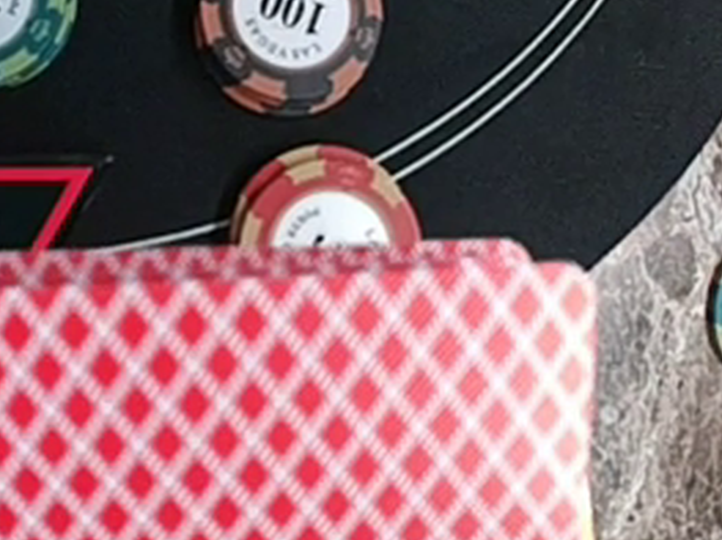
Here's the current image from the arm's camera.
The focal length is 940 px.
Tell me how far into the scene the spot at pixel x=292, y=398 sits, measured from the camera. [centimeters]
6.4 centimeters from the camera.

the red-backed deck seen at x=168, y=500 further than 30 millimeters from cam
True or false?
True

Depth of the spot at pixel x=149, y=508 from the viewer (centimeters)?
The spot at pixel x=149, y=508 sits about 6.3 centimeters away.

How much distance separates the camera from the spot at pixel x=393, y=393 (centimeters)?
Its depth is about 6.6 centimeters.

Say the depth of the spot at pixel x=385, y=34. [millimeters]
It's 212 millimeters away.

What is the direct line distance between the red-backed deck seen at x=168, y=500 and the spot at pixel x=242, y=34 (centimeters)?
It's about 14.7 centimeters.

